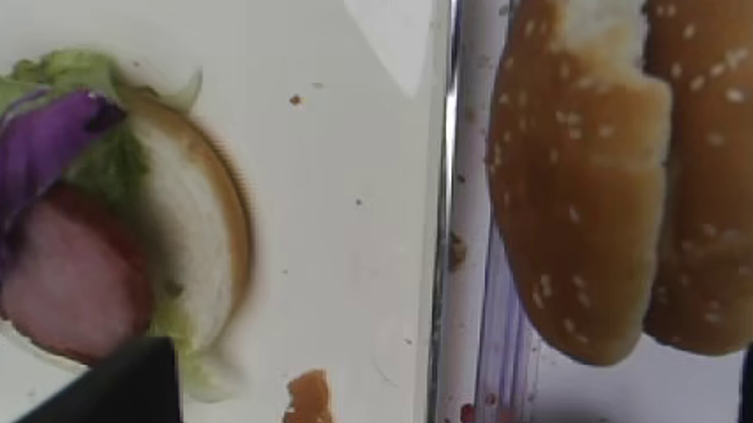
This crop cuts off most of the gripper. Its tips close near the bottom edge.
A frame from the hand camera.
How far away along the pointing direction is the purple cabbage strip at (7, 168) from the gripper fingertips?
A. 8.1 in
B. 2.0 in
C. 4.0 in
C.
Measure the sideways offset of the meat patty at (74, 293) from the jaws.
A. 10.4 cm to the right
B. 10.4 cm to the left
B.
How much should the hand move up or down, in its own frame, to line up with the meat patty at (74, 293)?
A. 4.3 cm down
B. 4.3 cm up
A.
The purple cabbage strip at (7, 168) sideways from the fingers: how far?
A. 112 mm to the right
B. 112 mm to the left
B.
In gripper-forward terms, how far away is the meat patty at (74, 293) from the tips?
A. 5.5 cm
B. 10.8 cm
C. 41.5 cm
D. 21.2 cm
B.
